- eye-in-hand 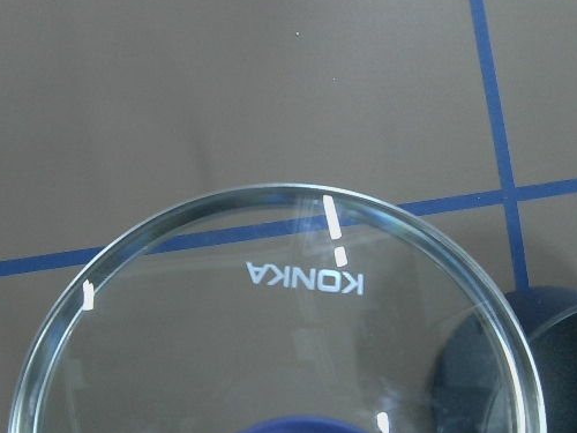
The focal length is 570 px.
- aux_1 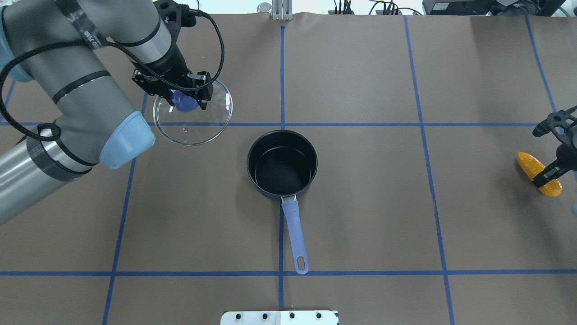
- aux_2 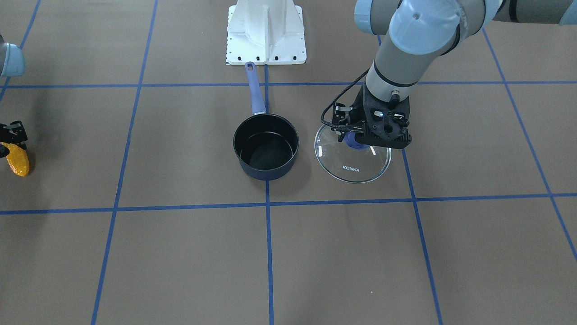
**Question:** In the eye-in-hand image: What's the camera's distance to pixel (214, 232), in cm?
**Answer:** about 37.2 centimetres

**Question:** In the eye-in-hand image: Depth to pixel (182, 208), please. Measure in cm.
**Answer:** about 21.6 centimetres

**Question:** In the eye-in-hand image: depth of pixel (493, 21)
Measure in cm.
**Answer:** about 39.1 centimetres

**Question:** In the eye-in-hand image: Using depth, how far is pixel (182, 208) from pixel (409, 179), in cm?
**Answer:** about 21.3 centimetres

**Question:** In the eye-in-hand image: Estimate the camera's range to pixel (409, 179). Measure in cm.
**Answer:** about 38.8 centimetres

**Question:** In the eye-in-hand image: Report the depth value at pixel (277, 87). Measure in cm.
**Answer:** about 38.3 centimetres

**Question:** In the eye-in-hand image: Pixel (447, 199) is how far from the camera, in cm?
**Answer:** about 39.0 centimetres

